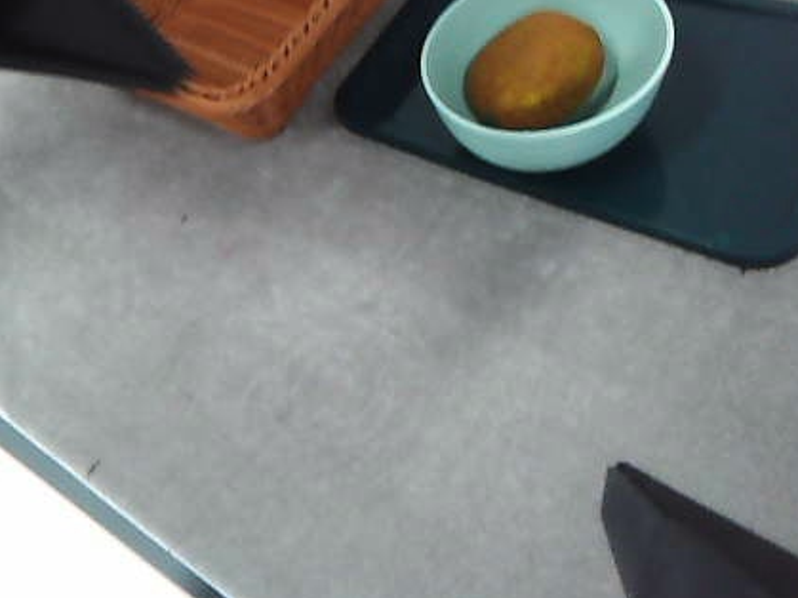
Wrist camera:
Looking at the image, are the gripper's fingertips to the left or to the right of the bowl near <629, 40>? Left.
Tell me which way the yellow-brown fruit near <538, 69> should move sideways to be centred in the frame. Left.
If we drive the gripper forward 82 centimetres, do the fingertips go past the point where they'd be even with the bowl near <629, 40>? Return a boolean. True
